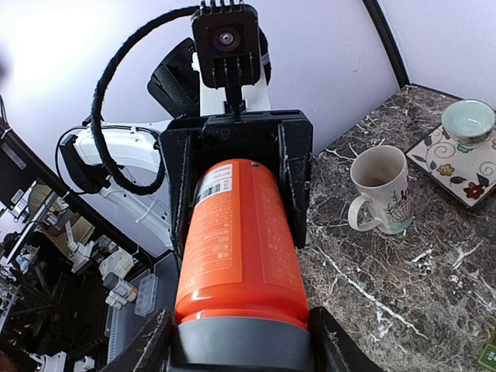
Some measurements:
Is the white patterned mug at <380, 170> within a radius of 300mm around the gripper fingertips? No
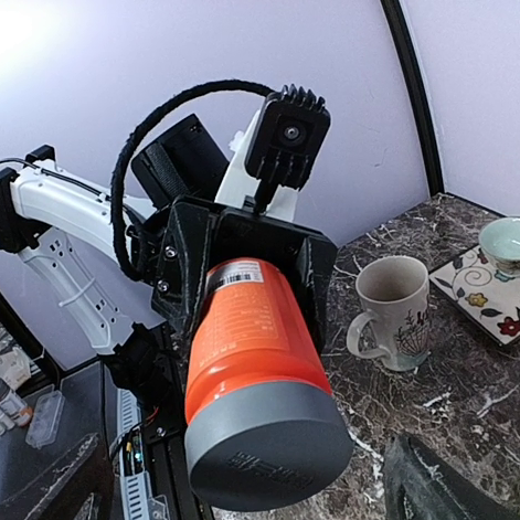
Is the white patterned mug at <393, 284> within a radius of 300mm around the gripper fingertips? No
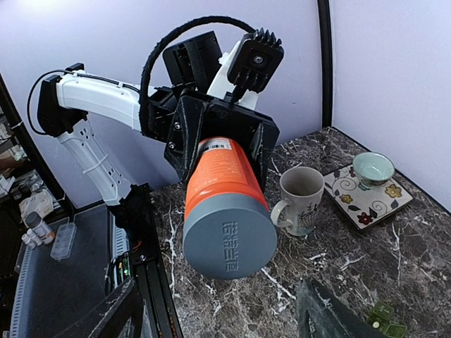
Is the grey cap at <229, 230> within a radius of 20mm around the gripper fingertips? No
